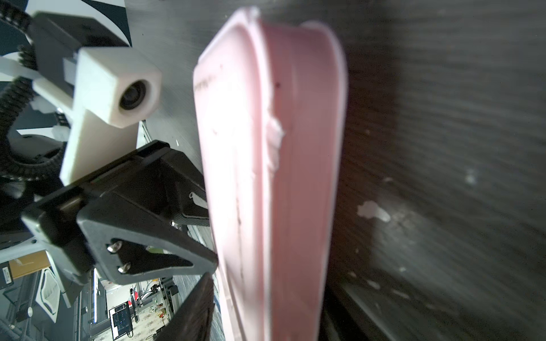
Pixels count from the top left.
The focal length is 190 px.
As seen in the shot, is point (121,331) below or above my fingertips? Below
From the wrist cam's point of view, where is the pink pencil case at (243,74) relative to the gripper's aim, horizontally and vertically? Left by 0.2 inches; up by 3.4 inches
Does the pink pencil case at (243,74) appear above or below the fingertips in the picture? Above
